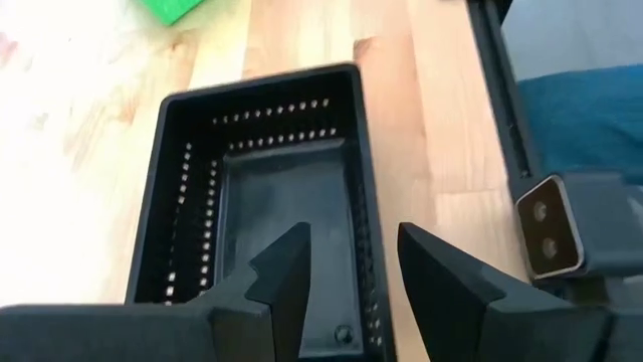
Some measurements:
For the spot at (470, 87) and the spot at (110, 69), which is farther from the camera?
The spot at (110, 69).

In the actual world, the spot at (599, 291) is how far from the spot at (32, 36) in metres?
0.520 meters.

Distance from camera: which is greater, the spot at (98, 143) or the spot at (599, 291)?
The spot at (98, 143).

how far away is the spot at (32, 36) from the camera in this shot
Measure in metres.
0.346 meters.

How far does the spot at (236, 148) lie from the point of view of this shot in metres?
0.219 meters.

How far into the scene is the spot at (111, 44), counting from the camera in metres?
0.317 meters.

